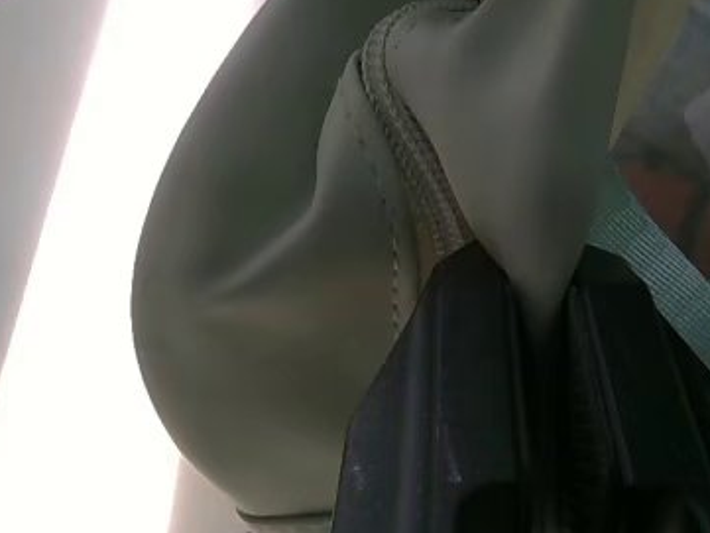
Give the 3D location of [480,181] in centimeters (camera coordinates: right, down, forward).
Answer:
(1.4, -0.9, 8.3)

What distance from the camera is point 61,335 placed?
1.094 feet

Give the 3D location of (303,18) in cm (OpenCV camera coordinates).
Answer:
(-0.8, -3.9, 12.0)

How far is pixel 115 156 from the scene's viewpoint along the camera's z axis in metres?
0.391

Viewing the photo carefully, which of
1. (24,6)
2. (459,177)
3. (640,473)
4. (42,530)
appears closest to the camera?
(640,473)

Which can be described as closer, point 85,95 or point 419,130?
point 419,130

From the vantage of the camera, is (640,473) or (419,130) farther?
(419,130)

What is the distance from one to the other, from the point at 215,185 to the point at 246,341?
0.022 metres

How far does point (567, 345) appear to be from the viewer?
0.240 feet

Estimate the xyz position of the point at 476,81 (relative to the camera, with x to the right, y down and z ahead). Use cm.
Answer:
(1.4, -2.2, 8.9)

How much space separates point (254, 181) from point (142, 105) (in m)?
0.322

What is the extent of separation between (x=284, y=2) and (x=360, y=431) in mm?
82

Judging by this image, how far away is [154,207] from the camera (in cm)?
11.6

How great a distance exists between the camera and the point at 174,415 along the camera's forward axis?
11.8 cm

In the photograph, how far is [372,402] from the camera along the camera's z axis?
68 millimetres

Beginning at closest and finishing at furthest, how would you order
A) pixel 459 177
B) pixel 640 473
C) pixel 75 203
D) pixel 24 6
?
1. pixel 640 473
2. pixel 459 177
3. pixel 75 203
4. pixel 24 6

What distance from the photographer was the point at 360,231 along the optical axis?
3.82 inches

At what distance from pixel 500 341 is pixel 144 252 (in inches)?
2.46

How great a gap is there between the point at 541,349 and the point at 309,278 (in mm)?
35

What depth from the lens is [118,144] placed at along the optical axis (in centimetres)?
39.5

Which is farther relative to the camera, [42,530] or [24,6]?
[24,6]

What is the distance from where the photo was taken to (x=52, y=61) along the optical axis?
1.530 ft

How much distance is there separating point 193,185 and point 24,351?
0.256 m
